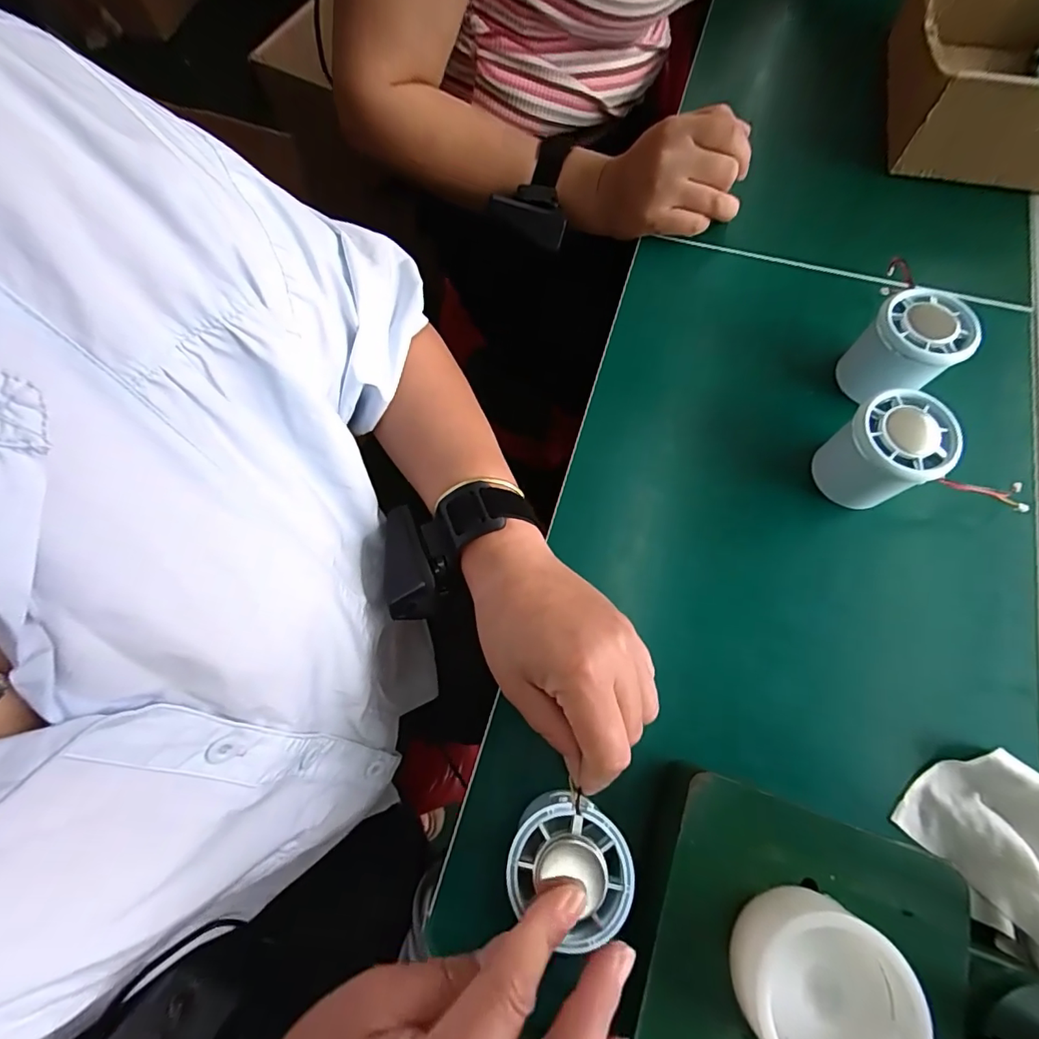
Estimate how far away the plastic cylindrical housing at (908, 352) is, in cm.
32.5
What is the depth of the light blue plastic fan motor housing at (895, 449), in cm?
31.0
